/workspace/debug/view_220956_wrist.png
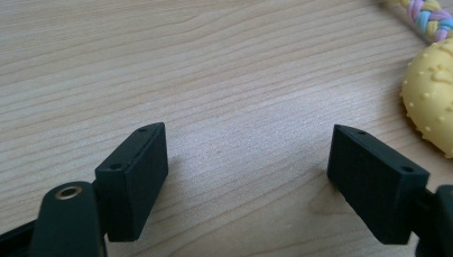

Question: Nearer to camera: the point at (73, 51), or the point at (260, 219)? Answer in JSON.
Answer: {"result": "point at (260, 219)"}

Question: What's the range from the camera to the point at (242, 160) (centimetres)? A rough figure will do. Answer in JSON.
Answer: {"result_cm": 11}

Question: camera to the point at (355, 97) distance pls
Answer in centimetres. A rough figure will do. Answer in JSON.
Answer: {"result_cm": 13}

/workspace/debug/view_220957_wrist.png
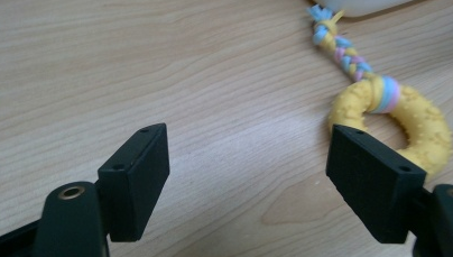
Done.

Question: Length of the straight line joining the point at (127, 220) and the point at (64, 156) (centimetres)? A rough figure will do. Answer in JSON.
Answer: {"result_cm": 10}

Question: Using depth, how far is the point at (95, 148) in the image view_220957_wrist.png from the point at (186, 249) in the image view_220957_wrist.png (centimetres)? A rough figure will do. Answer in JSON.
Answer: {"result_cm": 8}

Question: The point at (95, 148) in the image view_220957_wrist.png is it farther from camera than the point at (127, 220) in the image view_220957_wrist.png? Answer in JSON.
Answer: {"result": true}

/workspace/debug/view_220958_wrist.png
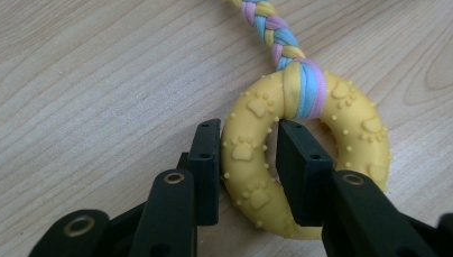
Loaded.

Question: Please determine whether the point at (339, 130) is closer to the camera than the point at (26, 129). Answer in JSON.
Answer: {"result": true}

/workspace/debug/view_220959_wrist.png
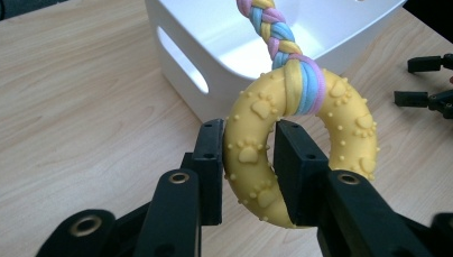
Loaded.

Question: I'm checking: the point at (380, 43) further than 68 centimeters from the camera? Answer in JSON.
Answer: {"result": false}

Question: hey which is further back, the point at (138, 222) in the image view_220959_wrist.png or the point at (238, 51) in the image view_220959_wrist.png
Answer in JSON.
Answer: {"result": "point at (238, 51) in the image view_220959_wrist.png"}

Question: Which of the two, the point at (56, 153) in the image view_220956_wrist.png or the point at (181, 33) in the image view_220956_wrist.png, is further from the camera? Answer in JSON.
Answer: {"result": "point at (181, 33) in the image view_220956_wrist.png"}

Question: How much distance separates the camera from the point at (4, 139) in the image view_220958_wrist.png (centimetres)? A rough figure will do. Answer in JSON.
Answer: {"result_cm": 11}

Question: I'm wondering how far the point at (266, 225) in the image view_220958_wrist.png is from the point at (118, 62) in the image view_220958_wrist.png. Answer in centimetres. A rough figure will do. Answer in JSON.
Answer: {"result_cm": 10}

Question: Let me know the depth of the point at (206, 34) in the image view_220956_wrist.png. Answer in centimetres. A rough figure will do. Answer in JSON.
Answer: {"result_cm": 15}

